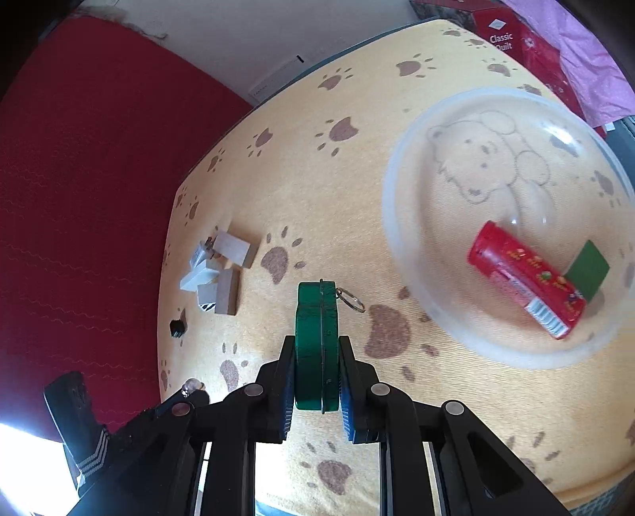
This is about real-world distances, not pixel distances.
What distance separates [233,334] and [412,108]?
0.344 m

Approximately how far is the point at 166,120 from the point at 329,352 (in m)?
1.031

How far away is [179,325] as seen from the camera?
371 mm

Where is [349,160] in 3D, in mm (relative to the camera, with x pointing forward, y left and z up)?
(240, -33, 129)

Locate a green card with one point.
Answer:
(587, 270)

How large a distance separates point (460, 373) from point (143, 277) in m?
0.627

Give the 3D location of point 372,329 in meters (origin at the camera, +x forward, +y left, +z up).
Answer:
(0.191, -0.043, -0.040)

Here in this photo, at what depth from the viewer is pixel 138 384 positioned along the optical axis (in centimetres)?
39.4

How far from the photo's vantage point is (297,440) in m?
0.208

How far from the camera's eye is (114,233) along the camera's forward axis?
437mm

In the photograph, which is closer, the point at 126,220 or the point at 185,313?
the point at 185,313

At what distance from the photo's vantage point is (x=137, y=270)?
0.470m

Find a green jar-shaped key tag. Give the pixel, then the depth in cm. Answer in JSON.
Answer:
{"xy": [318, 329], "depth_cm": 10.7}

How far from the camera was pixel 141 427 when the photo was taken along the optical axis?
0.050 metres

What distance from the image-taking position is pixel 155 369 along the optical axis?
438mm

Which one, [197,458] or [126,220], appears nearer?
[197,458]

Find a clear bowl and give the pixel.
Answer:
(387, 199)

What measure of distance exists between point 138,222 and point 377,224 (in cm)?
61.2

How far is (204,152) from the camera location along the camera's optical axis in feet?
2.611

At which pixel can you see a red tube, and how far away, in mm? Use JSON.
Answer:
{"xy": [523, 278], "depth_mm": 109}

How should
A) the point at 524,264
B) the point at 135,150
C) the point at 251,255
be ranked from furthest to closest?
the point at 135,150 → the point at 251,255 → the point at 524,264
